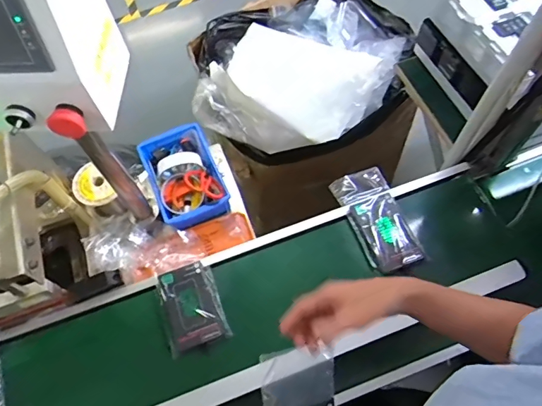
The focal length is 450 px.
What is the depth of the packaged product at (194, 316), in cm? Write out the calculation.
Endpoints: (176, 269), (202, 345)
True size ≈ 13.4 cm
Size in the image = √((202 − 176)² + (345 − 269)²) = 80 px
Depth = focal length × true size ÷ size in the image = 450 × 13.4 ÷ 80 = 75.4 cm
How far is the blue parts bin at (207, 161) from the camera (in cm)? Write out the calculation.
Endpoints: (167, 131), (202, 222)
True size ≈ 19.9 cm
Size in the image = √((202 − 167)² + (222 − 131)²) = 97 px
Depth = focal length × true size ÷ size in the image = 450 × 19.9 ÷ 97 = 92.3 cm
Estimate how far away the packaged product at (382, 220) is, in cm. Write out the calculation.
Endpoints: (351, 173), (402, 267)
True size ≈ 19.1 cm
Size in the image = √((402 − 351)² + (267 − 173)²) = 107 px
Depth = focal length × true size ÷ size in the image = 450 × 19.1 ÷ 107 = 80.3 cm
